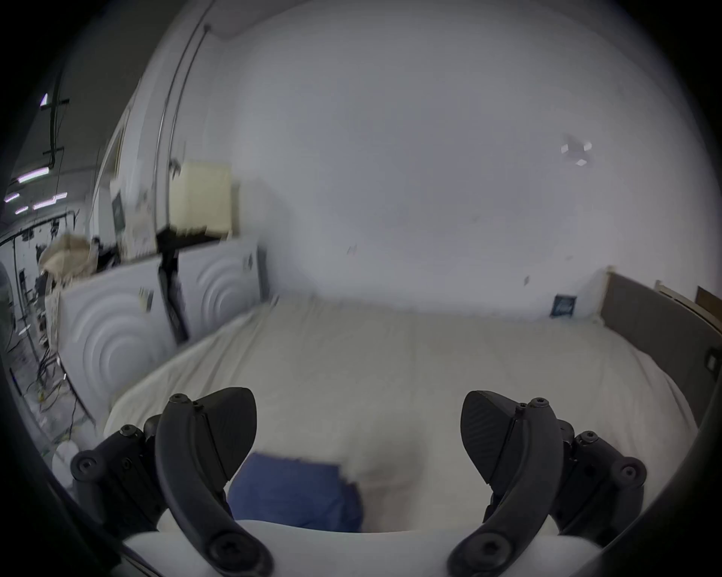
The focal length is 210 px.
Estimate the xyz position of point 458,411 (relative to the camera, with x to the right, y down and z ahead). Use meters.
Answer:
(0.236, 0.295, 0.430)

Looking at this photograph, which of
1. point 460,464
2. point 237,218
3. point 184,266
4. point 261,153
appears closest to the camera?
point 460,464

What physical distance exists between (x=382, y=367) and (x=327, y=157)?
111.8 cm

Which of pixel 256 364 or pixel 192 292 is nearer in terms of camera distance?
pixel 256 364

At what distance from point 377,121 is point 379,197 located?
43.8cm

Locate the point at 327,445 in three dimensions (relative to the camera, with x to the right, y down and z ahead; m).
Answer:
(-0.069, 0.320, 0.361)

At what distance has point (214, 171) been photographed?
1002 mm

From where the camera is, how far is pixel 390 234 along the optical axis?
1096mm

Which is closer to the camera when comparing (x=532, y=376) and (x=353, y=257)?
(x=532, y=376)

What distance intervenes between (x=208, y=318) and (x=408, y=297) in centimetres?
107.3

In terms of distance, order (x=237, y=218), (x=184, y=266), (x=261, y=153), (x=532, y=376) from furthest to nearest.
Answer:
(x=237, y=218)
(x=261, y=153)
(x=184, y=266)
(x=532, y=376)

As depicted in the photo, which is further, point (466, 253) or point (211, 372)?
point (466, 253)

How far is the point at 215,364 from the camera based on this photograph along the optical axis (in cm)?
56.8

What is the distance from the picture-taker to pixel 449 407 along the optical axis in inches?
17.60

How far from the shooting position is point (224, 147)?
1.256 m

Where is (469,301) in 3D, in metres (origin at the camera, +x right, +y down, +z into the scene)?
(0.577, 0.062, 1.057)

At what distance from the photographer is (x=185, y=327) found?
79.5 centimetres

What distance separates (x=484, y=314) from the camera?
41.20 inches

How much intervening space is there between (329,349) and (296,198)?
95.4cm

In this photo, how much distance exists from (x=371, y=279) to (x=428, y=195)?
0.548 meters

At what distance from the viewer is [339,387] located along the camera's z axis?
532 millimetres

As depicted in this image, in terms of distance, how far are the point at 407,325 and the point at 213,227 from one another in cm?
127.5

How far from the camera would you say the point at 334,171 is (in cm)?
108.0
